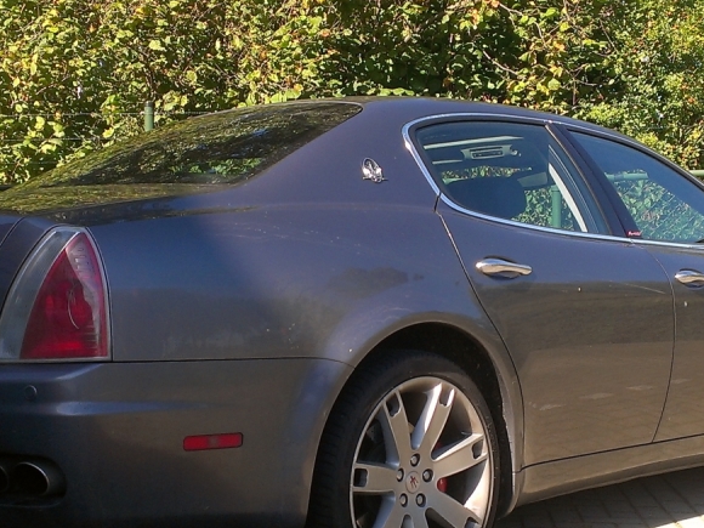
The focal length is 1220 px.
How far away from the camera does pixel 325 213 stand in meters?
3.51

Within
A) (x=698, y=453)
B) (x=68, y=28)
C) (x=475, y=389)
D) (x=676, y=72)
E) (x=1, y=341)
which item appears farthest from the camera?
(x=676, y=72)

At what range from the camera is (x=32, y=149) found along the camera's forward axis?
818cm

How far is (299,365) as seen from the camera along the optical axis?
325 cm

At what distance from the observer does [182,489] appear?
122 inches

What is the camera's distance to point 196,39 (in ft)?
26.9

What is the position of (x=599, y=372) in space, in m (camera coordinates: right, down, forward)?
(0.84, 0.37, 4.13)

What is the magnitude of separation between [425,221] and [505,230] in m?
0.37

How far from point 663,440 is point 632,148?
49.0 inches

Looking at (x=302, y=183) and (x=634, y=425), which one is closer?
(x=302, y=183)

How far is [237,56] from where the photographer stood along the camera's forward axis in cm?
813

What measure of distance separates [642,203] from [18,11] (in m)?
4.97

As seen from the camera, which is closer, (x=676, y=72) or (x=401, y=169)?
(x=401, y=169)

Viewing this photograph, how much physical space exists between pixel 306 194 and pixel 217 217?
344 millimetres

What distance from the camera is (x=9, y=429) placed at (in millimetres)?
2967

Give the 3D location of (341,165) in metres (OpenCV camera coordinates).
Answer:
(-0.03, -0.30, 3.70)

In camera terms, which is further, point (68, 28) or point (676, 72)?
point (676, 72)

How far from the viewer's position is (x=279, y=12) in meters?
7.98

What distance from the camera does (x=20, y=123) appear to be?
26.9 ft

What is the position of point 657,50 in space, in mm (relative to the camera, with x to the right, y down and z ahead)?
(2611, -1825, 10418)

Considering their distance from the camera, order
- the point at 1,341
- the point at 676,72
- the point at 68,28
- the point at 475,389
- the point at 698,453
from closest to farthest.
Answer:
the point at 1,341 → the point at 475,389 → the point at 698,453 → the point at 68,28 → the point at 676,72

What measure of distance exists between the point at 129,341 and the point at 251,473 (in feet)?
1.59

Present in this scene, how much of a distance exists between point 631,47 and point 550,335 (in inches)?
249
